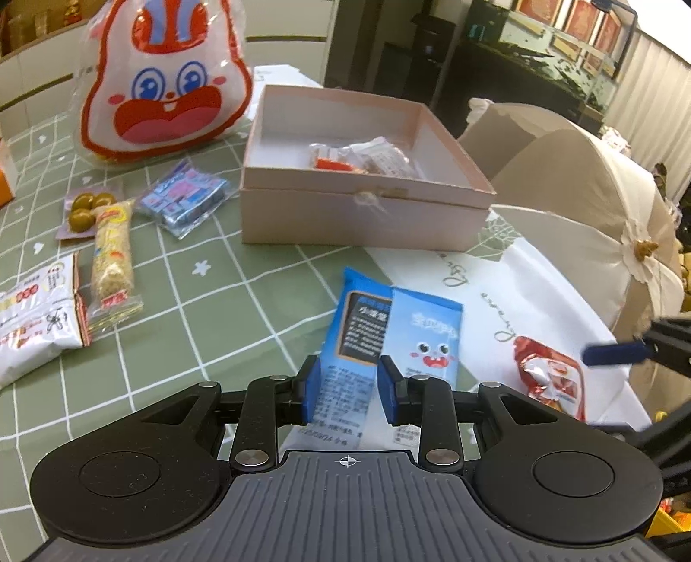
how far is it the pink box at (363,216) to point (185,305)
No need to be exact. (Use unknown if it's out of view.)
About 14cm
If I drew a straight line from point (310,187) to point (568,116), how long would it be? No need to be exact.
About 182cm
what is distance of the blue snack packet at (389,342) to the camera
No need to be exact. (Use unknown if it's out of view.)
About 19cm
